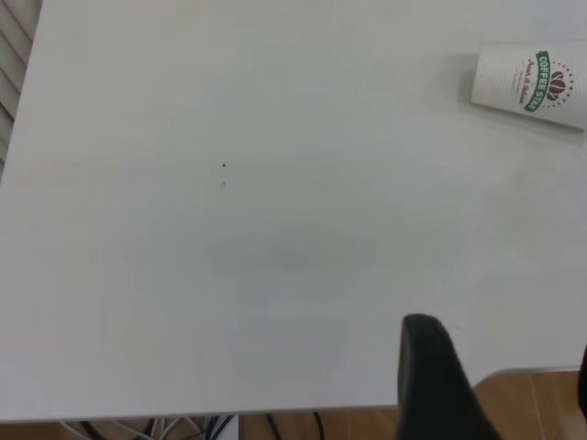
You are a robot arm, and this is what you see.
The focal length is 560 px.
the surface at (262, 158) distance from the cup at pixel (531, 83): 26.0 centimeters.
